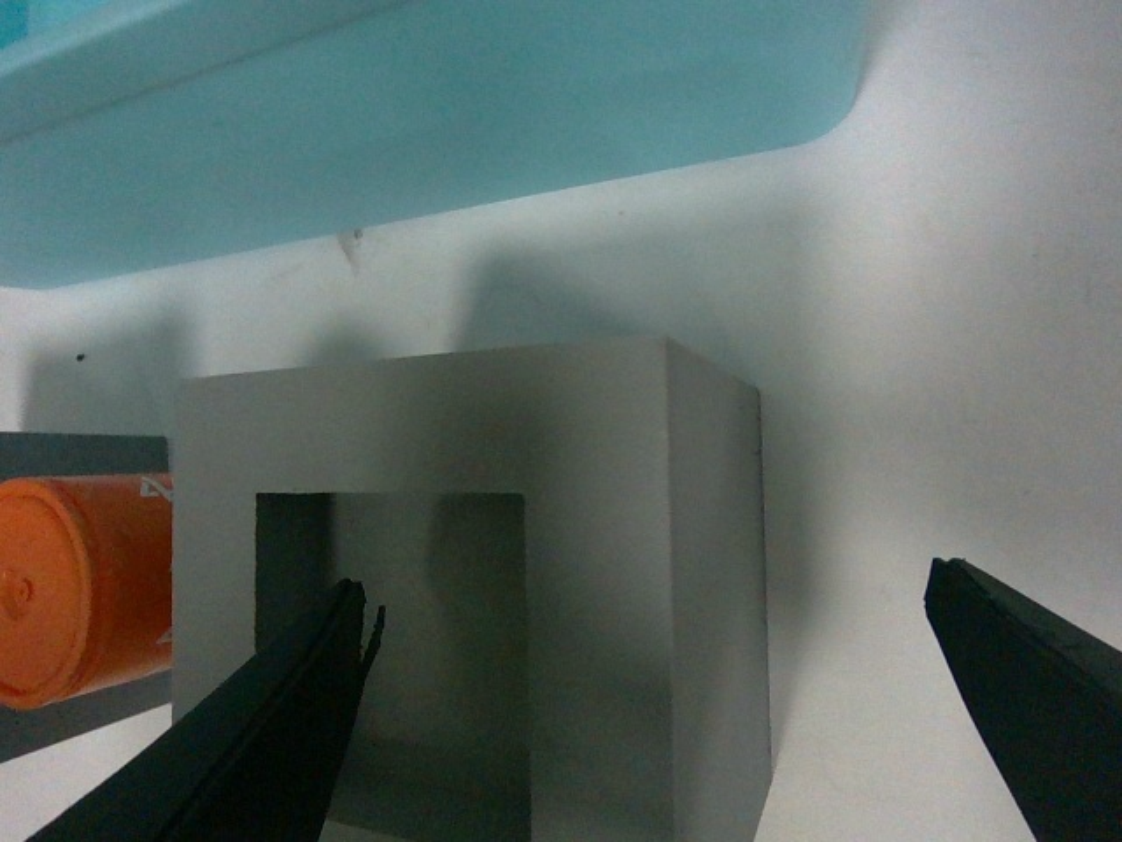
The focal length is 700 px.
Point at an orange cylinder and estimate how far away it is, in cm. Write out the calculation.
Location: (83, 539)
Edges: (85, 478), (85, 692)
Size in the image = 692 − 478 = 214 px
True size ≈ 4.3 cm
Distance from the camera = focal length × true size / size in the image = 700 × 4.3 / 214 = 14.1 cm
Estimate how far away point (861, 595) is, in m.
0.152
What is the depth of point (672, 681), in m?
0.087
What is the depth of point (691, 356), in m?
0.103
